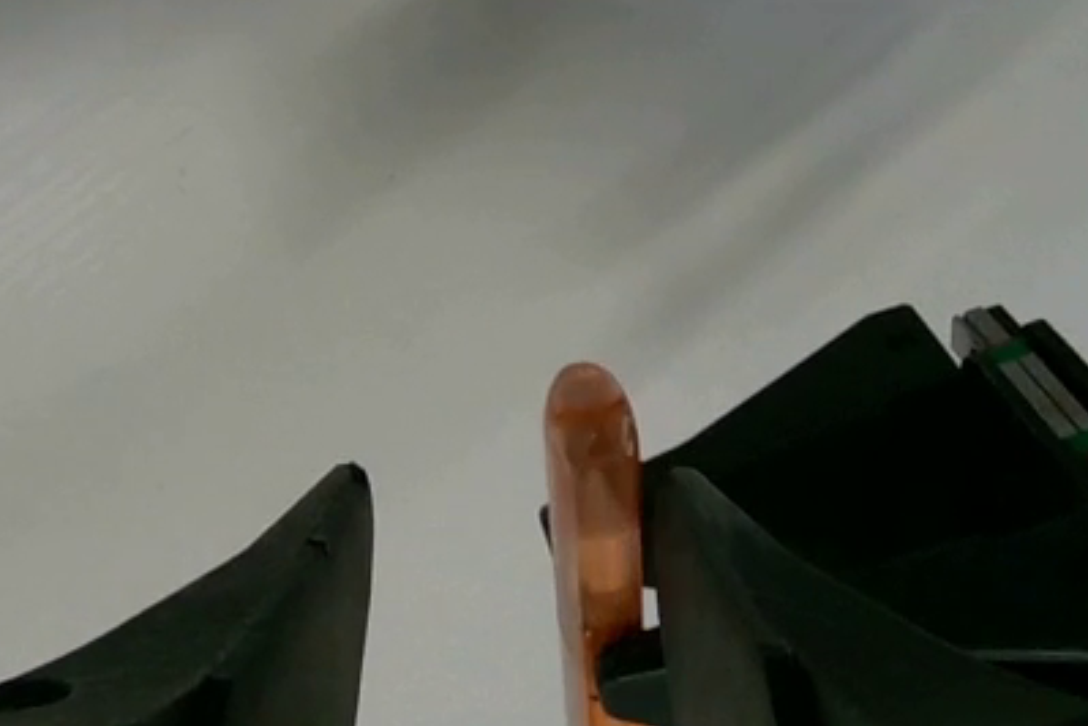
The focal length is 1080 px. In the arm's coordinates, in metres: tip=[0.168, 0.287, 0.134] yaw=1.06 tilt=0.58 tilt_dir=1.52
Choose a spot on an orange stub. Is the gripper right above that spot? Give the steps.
Orange stub: pixel (587, 416)
Spot straight below the gripper: (191, 104)
Error right in the image: about 0.011 m
Error up in the image: about 0.009 m (as if seen from straight overhead; perspective puts the point's pixel below the landing spot)
Image right, in the arm's axes = (cos(yaw), sin(yaw)) = (cos(1.06), sin(1.06)) = (0.489, 0.872)
Image up, in the arm's axes = (-sin(yaw), cos(yaw)) = (-0.872, 0.489)
Move = error right * image right + error up * image up = 0.011 * (0.489, 0.872) + 0.009 * (-0.872, 0.489) = (-0.002, 0.014) m
Target = tip + move = (0.168, 0.287) + (-0.002, 0.014) = (0.166, 0.301) m
Distance to move = sqrt((-0.002)^2 + 0.014^2) = 0.014 m
Lined up (within 0.02 m)? 0.014 < 0.02, so yes
